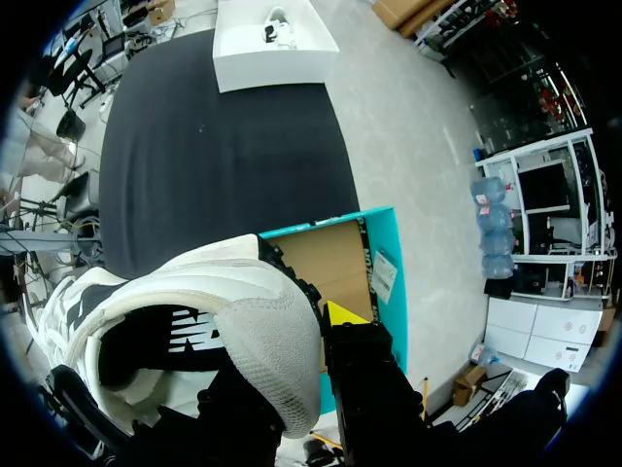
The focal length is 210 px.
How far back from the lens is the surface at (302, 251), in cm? ~47cm.
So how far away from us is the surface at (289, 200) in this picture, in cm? ~47cm.
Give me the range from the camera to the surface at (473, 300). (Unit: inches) ~69in.
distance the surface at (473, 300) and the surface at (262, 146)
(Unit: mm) ~2606mm.
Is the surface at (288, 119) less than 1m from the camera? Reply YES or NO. YES.
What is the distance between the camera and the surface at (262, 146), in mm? ~458mm.
